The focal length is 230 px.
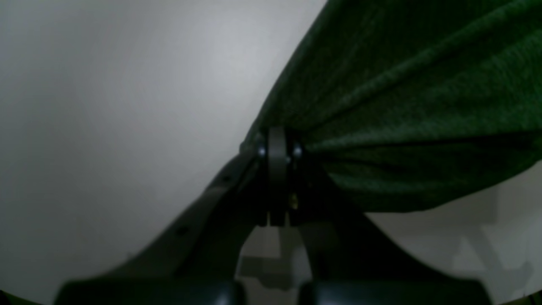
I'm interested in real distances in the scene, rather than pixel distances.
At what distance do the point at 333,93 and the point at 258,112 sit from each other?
4.1 centimetres

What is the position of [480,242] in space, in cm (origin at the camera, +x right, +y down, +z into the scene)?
(10.7, 4.6, 11.9)

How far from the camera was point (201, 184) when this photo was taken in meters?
0.141

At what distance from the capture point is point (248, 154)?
10.0 centimetres

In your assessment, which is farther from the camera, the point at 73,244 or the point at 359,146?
the point at 73,244

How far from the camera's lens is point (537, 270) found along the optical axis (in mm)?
115

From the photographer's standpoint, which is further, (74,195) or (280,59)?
(74,195)

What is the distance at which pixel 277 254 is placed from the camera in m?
0.144

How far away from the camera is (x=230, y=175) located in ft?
0.284

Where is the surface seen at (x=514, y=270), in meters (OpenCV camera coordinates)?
(0.124, 0.060, 0.117)

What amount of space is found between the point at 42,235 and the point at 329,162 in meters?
0.235

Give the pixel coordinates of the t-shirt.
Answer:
(424,93)

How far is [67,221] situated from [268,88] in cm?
18.5

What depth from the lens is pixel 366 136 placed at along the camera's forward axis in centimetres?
11.9

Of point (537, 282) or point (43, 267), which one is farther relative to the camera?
point (43, 267)

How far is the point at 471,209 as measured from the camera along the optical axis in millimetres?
116

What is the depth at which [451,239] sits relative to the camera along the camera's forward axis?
12.2 cm

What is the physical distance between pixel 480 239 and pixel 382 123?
3.15 inches
